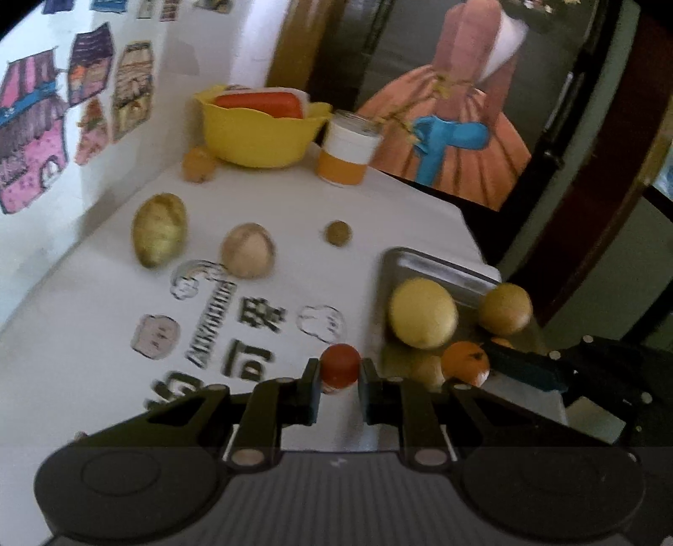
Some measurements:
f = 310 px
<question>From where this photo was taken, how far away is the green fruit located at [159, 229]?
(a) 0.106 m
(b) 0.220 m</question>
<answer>(b) 0.220 m</answer>
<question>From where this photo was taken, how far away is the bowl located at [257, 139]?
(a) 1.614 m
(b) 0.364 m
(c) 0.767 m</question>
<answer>(b) 0.364 m</answer>
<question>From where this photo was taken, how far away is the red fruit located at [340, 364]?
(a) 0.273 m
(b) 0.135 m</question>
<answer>(b) 0.135 m</answer>
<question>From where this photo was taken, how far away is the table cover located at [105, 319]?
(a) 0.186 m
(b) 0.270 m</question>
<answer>(a) 0.186 m</answer>
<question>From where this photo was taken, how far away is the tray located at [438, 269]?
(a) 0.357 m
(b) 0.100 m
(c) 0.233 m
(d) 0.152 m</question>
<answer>(a) 0.357 m</answer>
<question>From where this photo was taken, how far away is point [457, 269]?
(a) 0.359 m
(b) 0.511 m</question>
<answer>(a) 0.359 m</answer>
